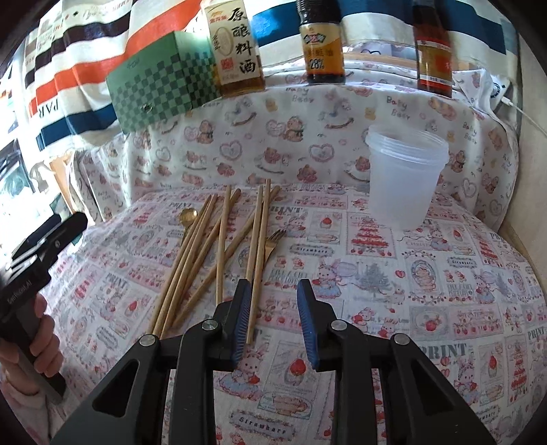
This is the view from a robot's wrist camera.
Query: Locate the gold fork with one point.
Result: (275,240)
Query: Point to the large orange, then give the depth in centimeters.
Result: Not found.
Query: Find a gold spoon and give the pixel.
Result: (188,215)
